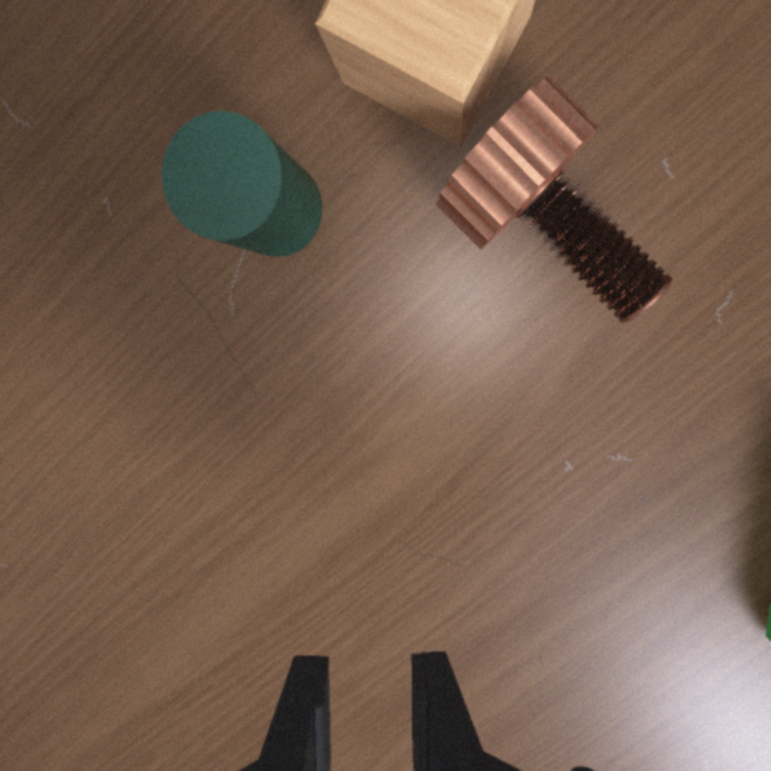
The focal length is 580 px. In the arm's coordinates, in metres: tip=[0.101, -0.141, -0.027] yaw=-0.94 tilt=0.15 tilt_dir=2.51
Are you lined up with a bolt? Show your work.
Bolt: at (522, 170)
Going straight down, the gripper lands at: (395, 585)
Gap right in the image ≈ 0.032 m
Gap up in the image ≈ 0.113 m
Image right, in the arm's axes = (cos(yaw), sin(yaw)) = (cos(-0.94), sin(-0.94)) = (0.590, -0.808)
Image up, in the arm's axes = (-sin(yaw), cos(yaw)) = (0.808, 0.590)
Move = gap right · image right + gap up · image up = 0.032 · (0.590, -0.808) + 0.113 · (0.808, 0.590) = (0.110, 0.041) m
Target = tip + move = (0.101, -0.141) + (0.110, 0.041) = (0.211, -0.100) m
Length of the move = √(0.110² + 0.041²) = 0.117 m
Lined up (within 0.02 m)? 0.117 ≥ 0.02, so no
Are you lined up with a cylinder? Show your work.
Cylinder: at (240, 186)
Going straight down, the gripper lands at: (395, 585)
Gap right in the image ≈ -0.029 m
Gap up in the image ≈ 0.111 m
Image right, in the arm's axes = (cos(yaw), sin(yaw)) = (cos(-0.94), sin(-0.94)) = (0.590, -0.808)
Image up, in the arm's axes = (-sin(yaw), cos(yaw)) = (0.808, 0.590)
Move = gap right · image right + gap up · image up = -0.029 · (0.590, -0.808) + 0.111 · (0.808, 0.590) = (0.073, 0.089) m
Target = tip + move = (0.101, -0.141) + (0.073, 0.089) = (0.174, -0.052) m
Length of the move = √(0.073² + 0.089²) = 0.115 m
Lined up (within 0.02 m)? 0.115 ≥ 0.02, so no
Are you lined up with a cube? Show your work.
Cube: at (424, 54)
Going straight down, the gripper lands at: (395, 585)
Gap right in the image ≈ 0.011 m
Gap up in the image ≈ 0.138 m
Image right, in the arm's axes = (cos(yaw), sin(yaw)) = (cos(-0.94), sin(-0.94)) = (0.590, -0.808)
Image up, in the arm's axes = (-sin(yaw), cos(yaw)) = (0.808, 0.590)
Move = gap right · image right + gap up · image up = 0.011 · (0.590, -0.808) + 0.138 · (0.808, 0.590) = (0.118, 0.073) m
Target = tip + move = (0.101, -0.141) + (0.118, 0.073) = (0.219, -0.068) m
Length of the move = √(0.118² + 0.073²) = 0.139 m
Lined up (within 0.02 m)? 0.139 ≥ 0.02, so no
